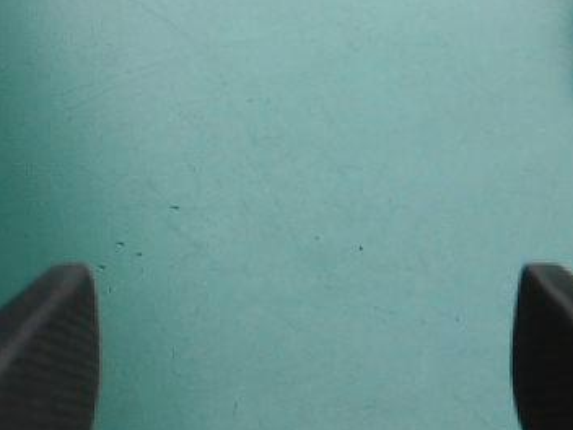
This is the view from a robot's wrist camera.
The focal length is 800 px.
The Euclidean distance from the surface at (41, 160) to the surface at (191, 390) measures 14 cm.
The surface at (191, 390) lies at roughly 34 cm from the camera.
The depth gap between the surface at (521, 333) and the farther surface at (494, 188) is 27 cm.
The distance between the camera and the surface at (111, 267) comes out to 37 cm.
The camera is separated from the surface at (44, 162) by 40 cm.
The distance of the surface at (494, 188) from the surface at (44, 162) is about 22 cm.
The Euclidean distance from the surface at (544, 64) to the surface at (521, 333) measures 35 cm.
